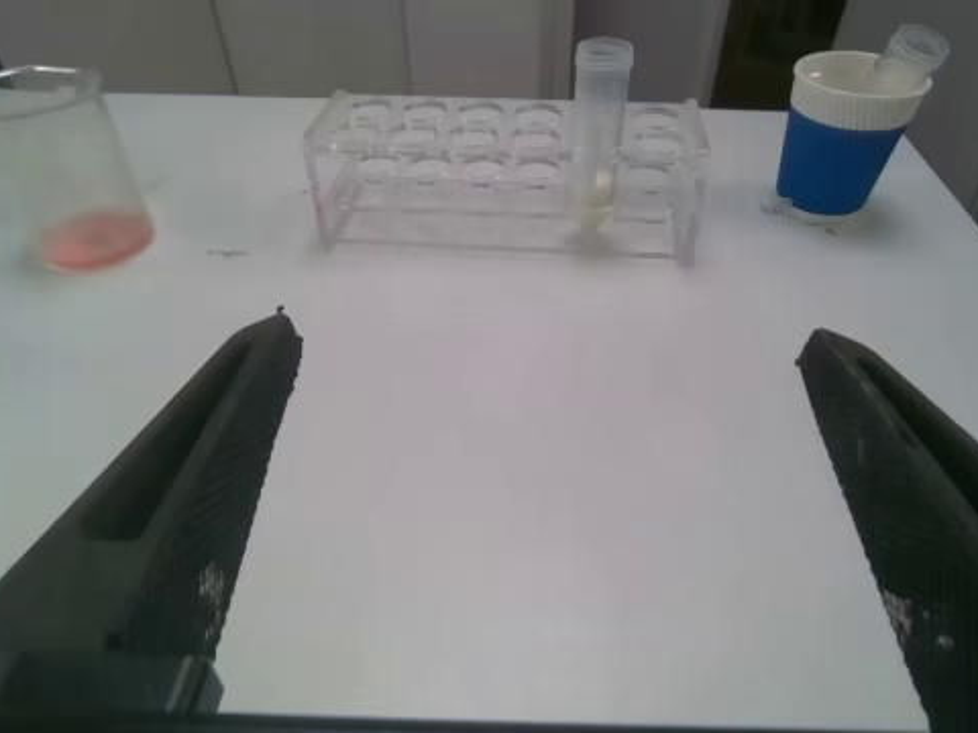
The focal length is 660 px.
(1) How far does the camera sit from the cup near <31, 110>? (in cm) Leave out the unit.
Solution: 35.4
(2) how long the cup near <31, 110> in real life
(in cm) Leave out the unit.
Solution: 12.4
